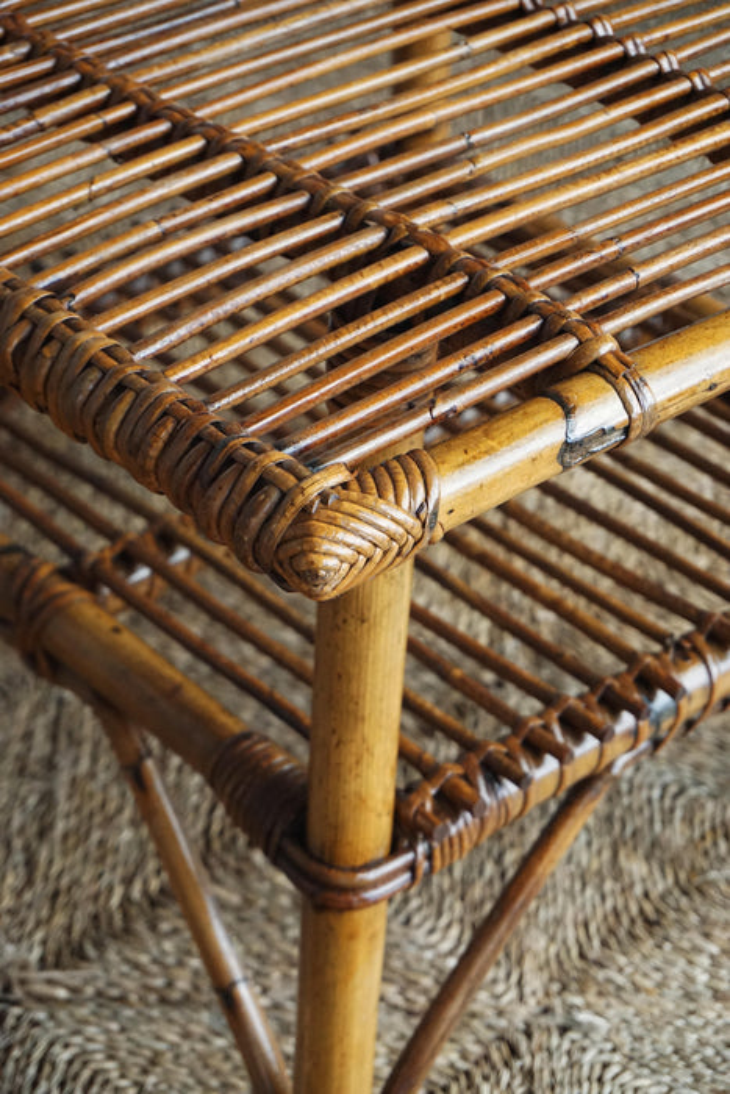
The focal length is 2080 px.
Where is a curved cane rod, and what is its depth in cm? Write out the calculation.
Position in the image: (496, 935)
Edges: (393, 1091), (611, 769)
Size in pixels = √((611 − 393)² + (1091 − 769)²) = 389 px
Actual size ≈ 14.0 cm
Distance from the camera = focal length × actual size / size in pixels = 2080 × 14.0 / 389 = 74.9 cm
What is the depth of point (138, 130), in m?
0.704
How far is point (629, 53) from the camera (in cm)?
76.3
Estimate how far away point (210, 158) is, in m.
0.692
